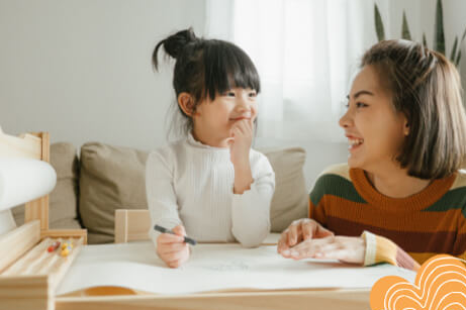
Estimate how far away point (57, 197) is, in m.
1.80
